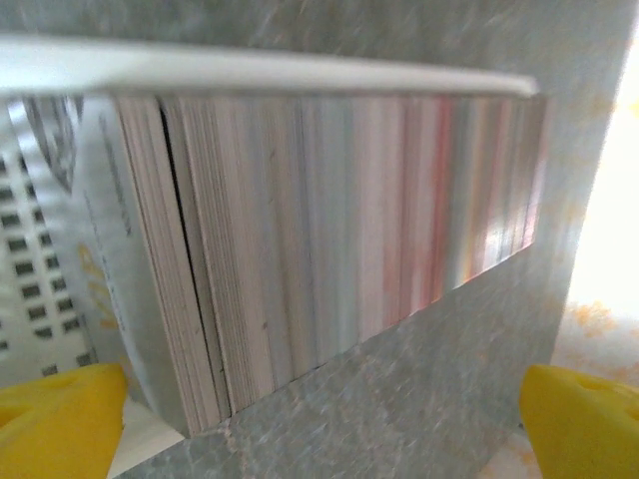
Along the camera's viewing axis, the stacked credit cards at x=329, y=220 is 0.113 m out.
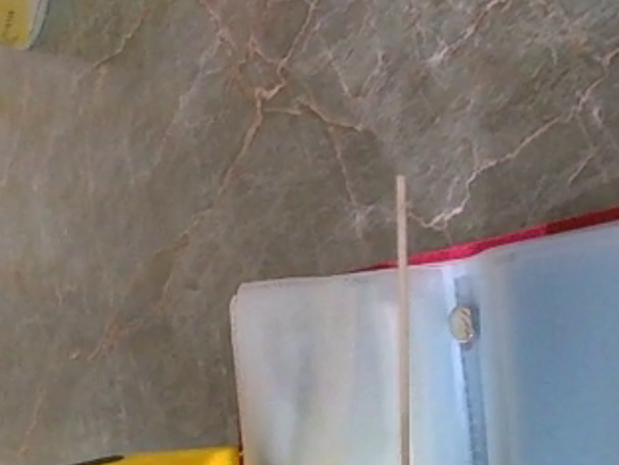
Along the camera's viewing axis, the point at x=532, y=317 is 0.120 m out.
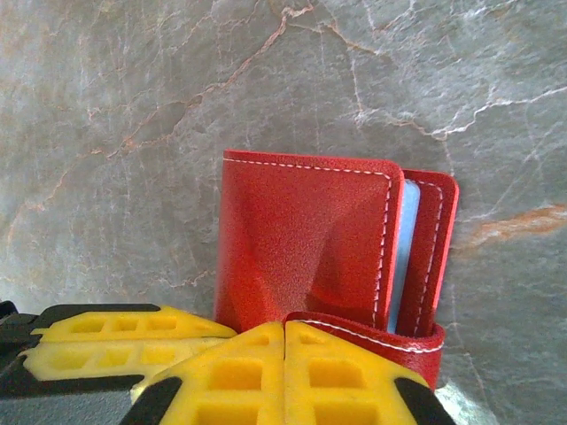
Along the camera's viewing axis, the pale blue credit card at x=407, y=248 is 0.092 m out.
